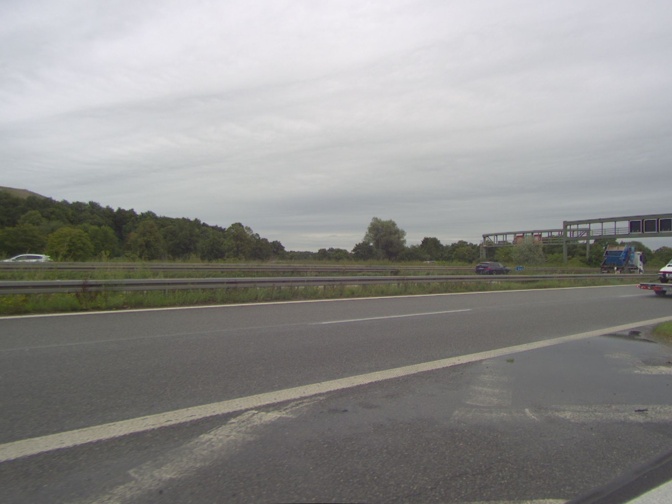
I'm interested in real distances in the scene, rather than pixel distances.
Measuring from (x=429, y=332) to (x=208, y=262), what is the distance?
90.4 ft

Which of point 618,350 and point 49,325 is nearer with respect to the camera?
point 618,350

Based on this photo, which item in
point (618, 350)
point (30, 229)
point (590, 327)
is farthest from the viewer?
point (30, 229)

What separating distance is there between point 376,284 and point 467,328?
8.44 m

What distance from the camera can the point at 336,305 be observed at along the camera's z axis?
39.8ft

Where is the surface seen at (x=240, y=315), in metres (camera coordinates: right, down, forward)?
(-2.30, 1.45, 9.79)

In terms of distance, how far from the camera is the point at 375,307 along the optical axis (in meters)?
11.8

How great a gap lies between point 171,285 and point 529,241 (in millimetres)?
57503

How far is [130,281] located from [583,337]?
11.1 metres

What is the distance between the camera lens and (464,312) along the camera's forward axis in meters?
11.5

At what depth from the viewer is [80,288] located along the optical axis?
10.6 meters

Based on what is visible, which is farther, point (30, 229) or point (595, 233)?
point (30, 229)

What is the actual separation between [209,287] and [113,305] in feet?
9.47

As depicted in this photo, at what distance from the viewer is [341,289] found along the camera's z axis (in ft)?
52.5

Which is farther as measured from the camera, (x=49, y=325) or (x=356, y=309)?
(x=356, y=309)

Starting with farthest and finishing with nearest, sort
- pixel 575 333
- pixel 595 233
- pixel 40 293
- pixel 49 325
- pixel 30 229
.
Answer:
pixel 30 229 → pixel 595 233 → pixel 40 293 → pixel 575 333 → pixel 49 325

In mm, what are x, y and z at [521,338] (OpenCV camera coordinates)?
(3545, 1604, 8051)

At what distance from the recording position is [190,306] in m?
10.8

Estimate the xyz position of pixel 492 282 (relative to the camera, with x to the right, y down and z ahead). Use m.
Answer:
(8.36, 1.60, 22.39)

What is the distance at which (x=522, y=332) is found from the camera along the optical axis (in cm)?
852

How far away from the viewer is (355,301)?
13248 mm

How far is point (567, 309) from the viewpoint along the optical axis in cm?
1281

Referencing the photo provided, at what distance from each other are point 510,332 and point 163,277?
9303 mm
